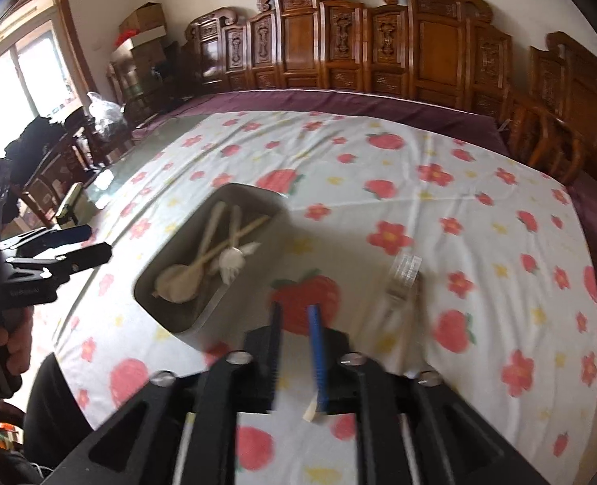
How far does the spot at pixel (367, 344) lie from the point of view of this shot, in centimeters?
approximately 23 centimeters
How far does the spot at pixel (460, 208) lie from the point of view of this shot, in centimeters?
approximately 32 centimeters
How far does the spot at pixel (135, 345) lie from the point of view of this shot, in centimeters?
approximately 25 centimeters
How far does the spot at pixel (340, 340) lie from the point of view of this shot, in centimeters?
approximately 9 centimeters
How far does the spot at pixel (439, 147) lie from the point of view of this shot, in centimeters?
approximately 43 centimeters
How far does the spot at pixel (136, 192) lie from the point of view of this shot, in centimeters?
approximately 50 centimeters
